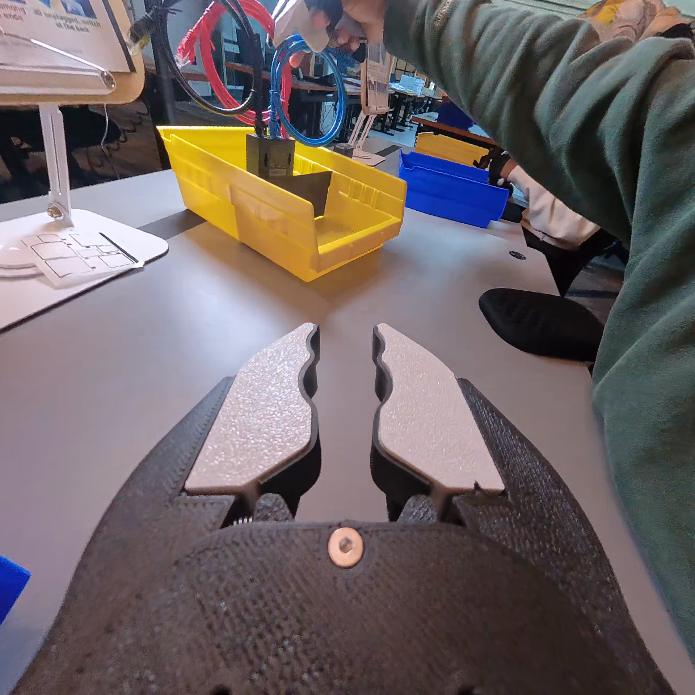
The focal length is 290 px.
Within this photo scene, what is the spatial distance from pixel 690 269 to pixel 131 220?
611mm

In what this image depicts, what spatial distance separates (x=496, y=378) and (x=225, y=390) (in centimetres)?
30.2

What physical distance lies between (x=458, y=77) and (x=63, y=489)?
547 mm

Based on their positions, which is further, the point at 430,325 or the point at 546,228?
the point at 546,228

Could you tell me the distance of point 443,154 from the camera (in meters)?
1.218

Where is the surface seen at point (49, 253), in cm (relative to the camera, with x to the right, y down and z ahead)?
(-30.7, -9.6, 30.0)

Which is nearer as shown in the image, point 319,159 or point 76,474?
point 76,474

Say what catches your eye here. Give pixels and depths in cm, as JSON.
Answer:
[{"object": "dark switch", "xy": [270, 155], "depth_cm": 41.3}, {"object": "yellow bin", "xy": [274, 232], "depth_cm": 35.7}, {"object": "black armrest", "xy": [538, 323], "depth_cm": 37.7}, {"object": "white stand", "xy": [141, 238], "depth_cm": 37.2}, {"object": "green sleeve", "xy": [564, 113], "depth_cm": 31.0}]

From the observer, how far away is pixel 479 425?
0.078 metres

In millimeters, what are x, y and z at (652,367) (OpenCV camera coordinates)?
(249, 16, 238)

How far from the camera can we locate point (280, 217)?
0.335m

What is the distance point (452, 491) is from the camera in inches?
2.47

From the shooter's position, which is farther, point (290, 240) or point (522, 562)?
point (290, 240)

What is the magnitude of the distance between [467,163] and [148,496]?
4.987ft

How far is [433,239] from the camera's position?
0.572 meters

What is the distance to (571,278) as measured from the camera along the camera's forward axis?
1.001 meters

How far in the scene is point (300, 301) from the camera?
0.347 metres

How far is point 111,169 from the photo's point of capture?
2.202 meters
